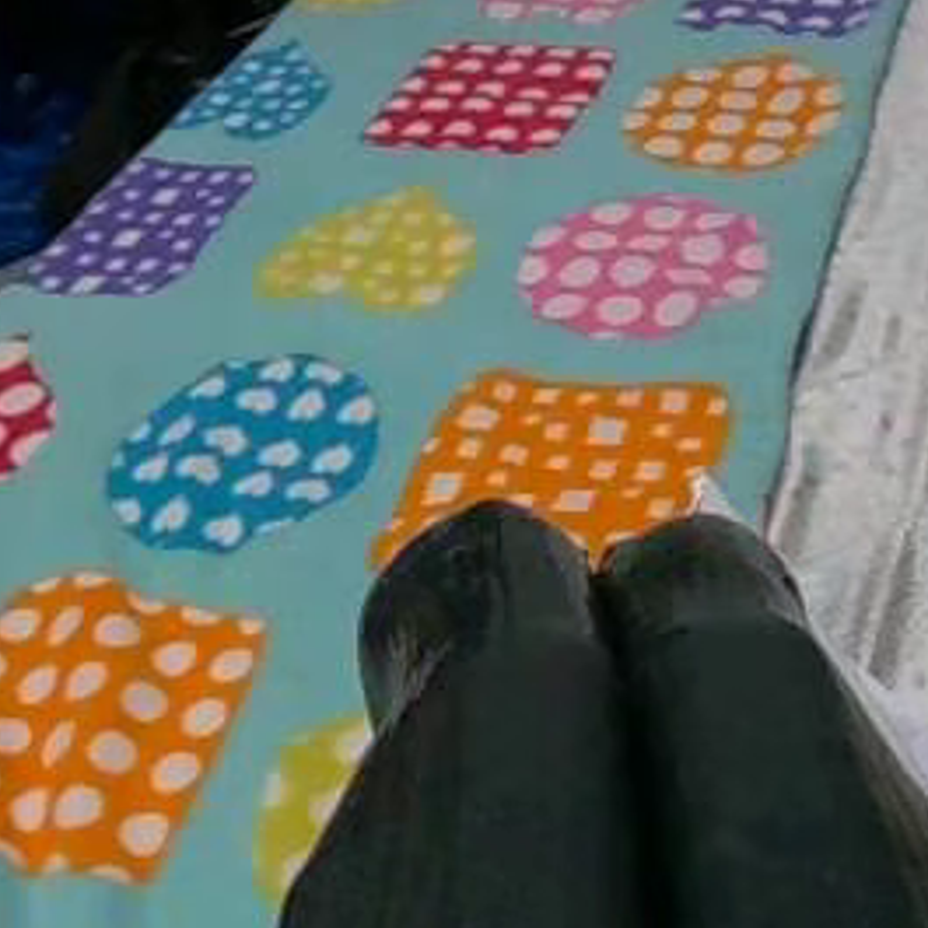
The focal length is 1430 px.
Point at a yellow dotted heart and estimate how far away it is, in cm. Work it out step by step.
Pixel: (393, 257)
Opposite edges: (280, 297), (468, 230)
Apparent size = √((468 - 280)² + (297 - 230)²) = 200 px
True size ≈ 11.2 cm
Depth = focal length · true size / apparent size = 1430 · 11.2 / 200 = 80.1 cm
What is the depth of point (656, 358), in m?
0.694
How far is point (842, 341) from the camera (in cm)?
68.6
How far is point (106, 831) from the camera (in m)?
0.539
